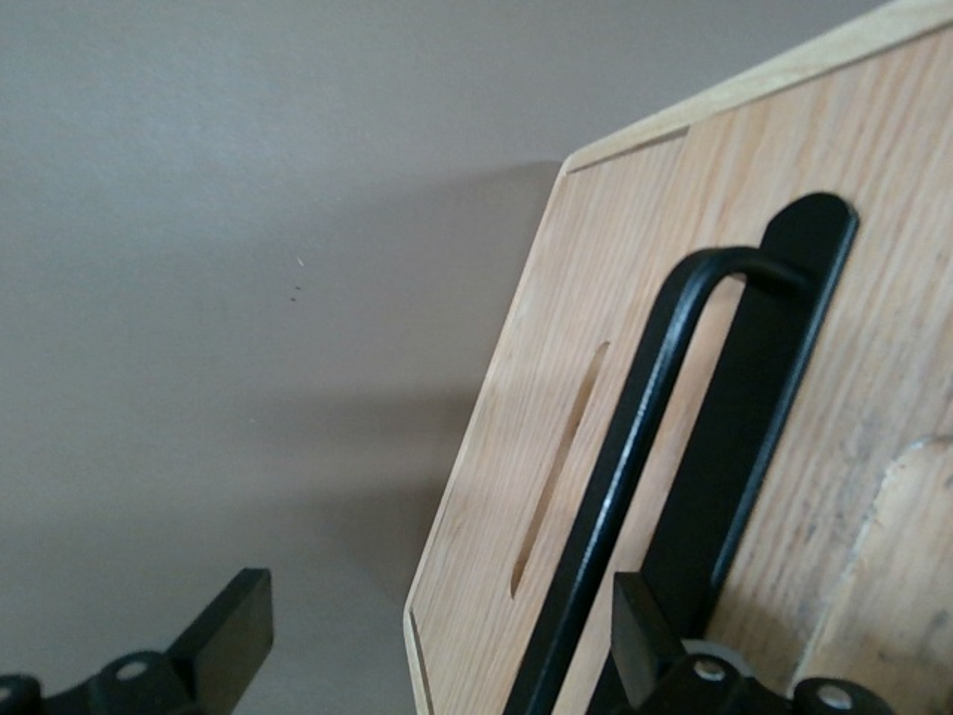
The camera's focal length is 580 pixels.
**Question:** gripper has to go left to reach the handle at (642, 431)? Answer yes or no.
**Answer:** No.

